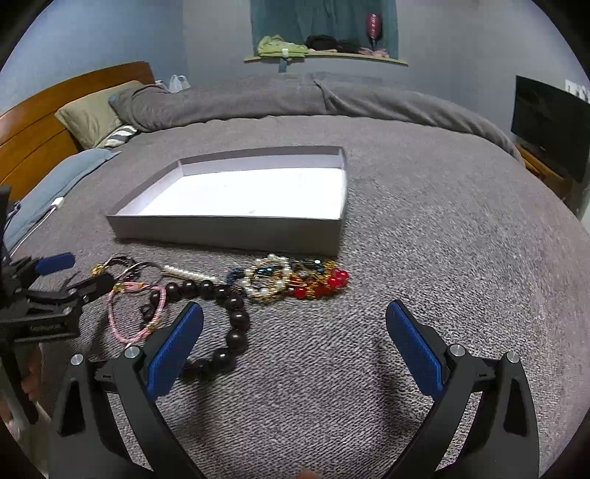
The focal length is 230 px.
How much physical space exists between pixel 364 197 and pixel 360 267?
11.5 centimetres

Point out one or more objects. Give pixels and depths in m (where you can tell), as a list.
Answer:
- wooden headboard [33, 121]
- dark beads [236, 324]: 0.134 m

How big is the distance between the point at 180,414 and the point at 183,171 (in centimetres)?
38.8

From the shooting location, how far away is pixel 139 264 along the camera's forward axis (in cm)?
19.6

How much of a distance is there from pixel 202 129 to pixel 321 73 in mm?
842

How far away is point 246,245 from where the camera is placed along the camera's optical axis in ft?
0.634

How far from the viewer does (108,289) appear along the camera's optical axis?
0.143 metres

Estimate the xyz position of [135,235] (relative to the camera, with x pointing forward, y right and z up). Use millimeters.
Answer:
(225, -187, 7)

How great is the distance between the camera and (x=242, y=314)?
13.7 centimetres

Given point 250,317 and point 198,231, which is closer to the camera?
point 250,317

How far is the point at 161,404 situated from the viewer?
0.097 metres

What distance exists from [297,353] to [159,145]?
756 mm

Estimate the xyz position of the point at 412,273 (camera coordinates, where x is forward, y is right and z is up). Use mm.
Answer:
(159, 94, -25)

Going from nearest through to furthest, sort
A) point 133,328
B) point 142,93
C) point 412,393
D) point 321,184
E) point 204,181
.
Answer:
point 412,393 < point 133,328 < point 321,184 < point 204,181 < point 142,93

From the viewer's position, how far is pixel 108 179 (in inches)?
17.94

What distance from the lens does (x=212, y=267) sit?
0.617ft

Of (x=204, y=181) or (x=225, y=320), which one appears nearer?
(x=225, y=320)

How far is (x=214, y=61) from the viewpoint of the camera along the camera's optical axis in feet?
5.653
